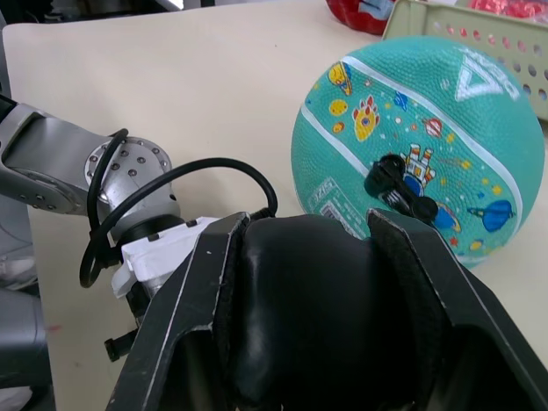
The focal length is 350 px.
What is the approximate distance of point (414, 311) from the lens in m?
0.066

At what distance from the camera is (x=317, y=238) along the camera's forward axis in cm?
8.1

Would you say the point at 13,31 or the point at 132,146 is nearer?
the point at 132,146

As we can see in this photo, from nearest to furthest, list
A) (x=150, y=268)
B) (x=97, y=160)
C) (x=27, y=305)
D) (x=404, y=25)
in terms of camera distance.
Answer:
1. (x=150, y=268)
2. (x=97, y=160)
3. (x=27, y=305)
4. (x=404, y=25)

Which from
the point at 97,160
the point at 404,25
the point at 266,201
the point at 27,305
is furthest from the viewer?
the point at 404,25

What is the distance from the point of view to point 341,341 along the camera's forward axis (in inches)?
2.58

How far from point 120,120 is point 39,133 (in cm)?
18.7

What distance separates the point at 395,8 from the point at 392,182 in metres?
0.417

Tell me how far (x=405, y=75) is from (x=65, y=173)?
240 millimetres

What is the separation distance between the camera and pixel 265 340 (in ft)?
0.212

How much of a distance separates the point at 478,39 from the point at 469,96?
321 millimetres

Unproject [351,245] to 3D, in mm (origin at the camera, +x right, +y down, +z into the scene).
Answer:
(18, 9, 81)

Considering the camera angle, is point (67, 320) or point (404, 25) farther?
point (404, 25)

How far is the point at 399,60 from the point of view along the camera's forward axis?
0.759ft

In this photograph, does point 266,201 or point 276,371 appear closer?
point 276,371

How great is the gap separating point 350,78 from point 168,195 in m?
0.153

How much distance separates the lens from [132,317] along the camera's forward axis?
0.788 ft

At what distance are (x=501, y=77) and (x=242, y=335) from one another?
0.718 feet

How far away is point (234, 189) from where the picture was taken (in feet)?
1.088

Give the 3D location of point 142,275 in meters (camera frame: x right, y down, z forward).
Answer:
(-0.072, 0.038, 0.189)

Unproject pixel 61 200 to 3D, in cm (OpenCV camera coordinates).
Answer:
(-15.0, -0.3, 24.1)

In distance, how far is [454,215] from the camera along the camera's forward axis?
0.675ft

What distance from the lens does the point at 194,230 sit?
21.2 cm
